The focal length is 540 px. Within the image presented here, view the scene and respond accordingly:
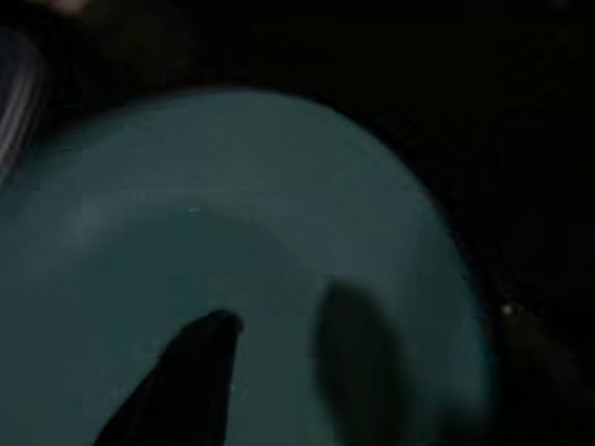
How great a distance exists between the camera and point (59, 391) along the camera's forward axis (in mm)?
181

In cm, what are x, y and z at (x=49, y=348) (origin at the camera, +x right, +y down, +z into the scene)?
(-8.6, 4.4, 18.8)

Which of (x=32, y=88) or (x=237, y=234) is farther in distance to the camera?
(x=32, y=88)

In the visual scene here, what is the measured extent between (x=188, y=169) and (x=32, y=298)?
75mm

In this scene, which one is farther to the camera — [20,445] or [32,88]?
[32,88]

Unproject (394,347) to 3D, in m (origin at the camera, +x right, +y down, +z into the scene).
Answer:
(0.023, 0.030, 0.124)

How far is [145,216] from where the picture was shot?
188 mm

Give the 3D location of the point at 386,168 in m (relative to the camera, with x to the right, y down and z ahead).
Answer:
(0.024, -0.015, 0.144)

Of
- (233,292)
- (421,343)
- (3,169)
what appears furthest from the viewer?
(3,169)

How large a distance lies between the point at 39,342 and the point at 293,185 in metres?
0.107

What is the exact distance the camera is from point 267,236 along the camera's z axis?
0.536ft

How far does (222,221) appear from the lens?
17.4 cm

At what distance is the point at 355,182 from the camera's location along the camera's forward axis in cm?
15.0

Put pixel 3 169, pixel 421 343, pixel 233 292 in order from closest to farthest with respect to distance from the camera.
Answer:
pixel 421 343 → pixel 233 292 → pixel 3 169

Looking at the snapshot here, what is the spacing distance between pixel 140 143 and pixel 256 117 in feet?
0.146

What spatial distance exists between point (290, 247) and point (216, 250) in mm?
29

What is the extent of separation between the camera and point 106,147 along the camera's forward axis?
189 mm

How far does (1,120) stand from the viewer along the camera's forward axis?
371 millimetres

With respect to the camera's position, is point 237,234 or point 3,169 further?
point 3,169

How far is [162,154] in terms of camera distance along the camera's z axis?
18.4cm

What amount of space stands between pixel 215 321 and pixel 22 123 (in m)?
0.328

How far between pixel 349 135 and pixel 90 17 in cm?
35.3

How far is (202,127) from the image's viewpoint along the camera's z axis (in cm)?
17.7
